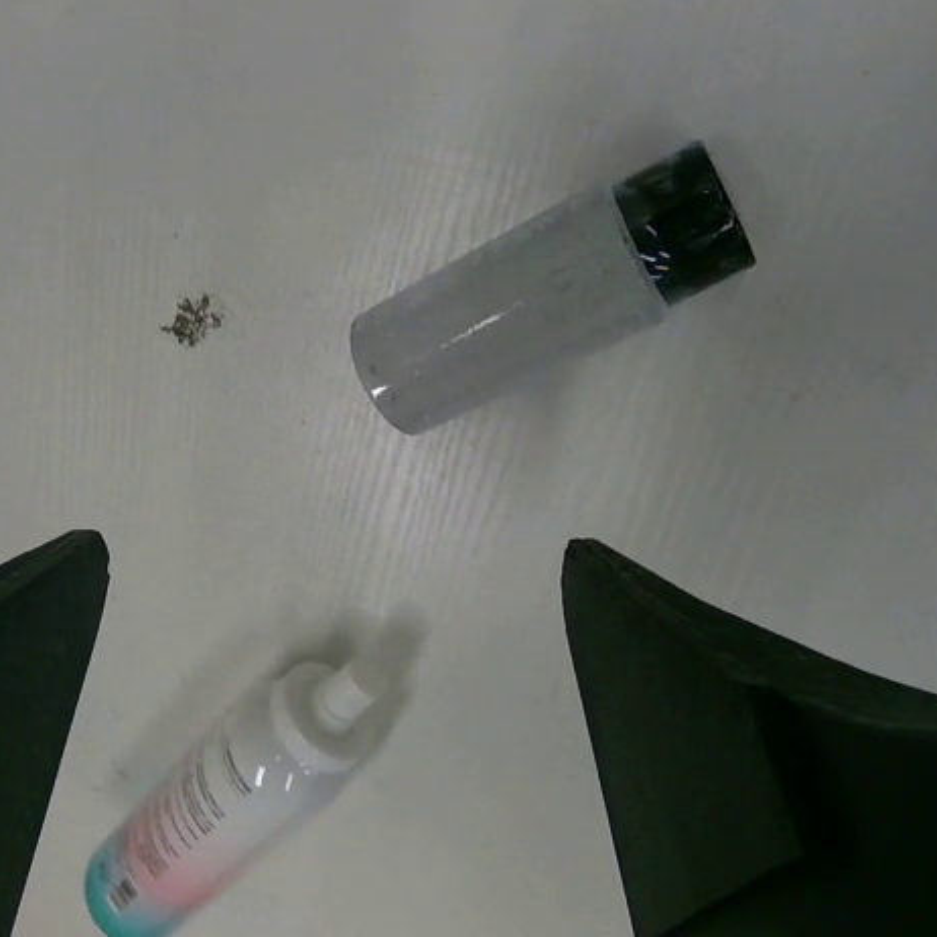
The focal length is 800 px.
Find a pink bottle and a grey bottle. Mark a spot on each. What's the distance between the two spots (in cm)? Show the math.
Pink bottle: at (236, 796), depth ≈ 24.2 cm
Grey bottle: at (530, 309), depth ≈ 17.7 cm
Gap across the image ≈ 15.6 cm
Depth gap = 24.2 − 17.7 = 6.5 cm
Straight-line distance = √(gap across the image² + depth gap²) = √(15.6² + 6.5²) = 16.9 cm
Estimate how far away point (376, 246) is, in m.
0.217
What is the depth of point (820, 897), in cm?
6.8
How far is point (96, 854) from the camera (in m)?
0.300
